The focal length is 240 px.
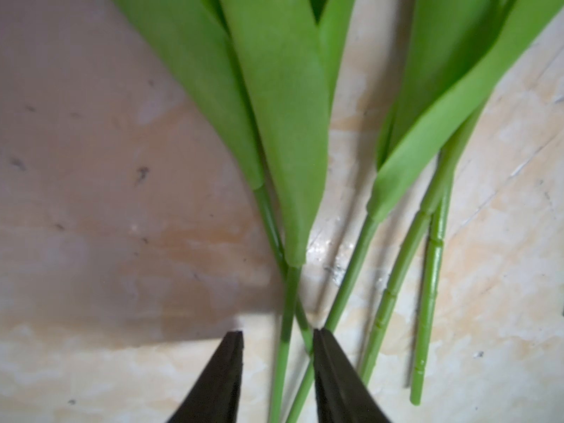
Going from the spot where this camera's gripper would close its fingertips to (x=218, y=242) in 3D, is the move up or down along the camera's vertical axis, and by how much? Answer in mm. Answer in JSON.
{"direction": "up", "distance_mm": 39}

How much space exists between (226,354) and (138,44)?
8.9cm

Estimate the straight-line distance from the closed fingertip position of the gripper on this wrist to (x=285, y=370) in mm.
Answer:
28

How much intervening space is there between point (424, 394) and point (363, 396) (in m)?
0.137

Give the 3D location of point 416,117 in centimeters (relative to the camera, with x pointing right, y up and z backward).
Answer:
(3.8, 2.5, -6.9)

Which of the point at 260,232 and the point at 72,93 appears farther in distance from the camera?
the point at 260,232

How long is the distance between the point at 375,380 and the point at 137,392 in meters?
0.124

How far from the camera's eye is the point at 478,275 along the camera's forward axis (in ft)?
0.420

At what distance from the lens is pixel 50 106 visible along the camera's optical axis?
6.2cm

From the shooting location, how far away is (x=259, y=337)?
0.108 meters

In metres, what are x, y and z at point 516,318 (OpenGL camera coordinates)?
(0.146, -0.062, -0.151)

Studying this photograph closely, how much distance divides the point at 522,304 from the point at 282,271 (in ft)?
0.516

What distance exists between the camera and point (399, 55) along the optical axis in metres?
0.077

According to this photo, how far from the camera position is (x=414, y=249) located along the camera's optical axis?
9.7cm

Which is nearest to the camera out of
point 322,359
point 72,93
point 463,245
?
point 72,93

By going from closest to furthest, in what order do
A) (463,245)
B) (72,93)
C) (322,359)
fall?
1. (72,93)
2. (322,359)
3. (463,245)

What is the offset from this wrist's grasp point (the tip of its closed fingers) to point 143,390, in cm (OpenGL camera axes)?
(-5.8, -2.4, -0.7)

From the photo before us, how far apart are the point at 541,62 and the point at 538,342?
0.178 m

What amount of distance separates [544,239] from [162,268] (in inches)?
7.43

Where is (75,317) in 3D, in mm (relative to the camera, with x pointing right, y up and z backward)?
(-75, -36, -84)

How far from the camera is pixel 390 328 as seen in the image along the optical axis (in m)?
0.126

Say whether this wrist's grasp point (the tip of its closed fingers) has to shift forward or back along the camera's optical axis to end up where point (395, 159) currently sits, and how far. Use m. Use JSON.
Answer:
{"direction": "back", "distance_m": 0.023}

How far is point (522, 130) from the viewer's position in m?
0.100

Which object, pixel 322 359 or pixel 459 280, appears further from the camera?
pixel 459 280

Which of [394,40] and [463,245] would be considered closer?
[394,40]

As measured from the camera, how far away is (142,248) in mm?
81

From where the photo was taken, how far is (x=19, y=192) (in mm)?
67
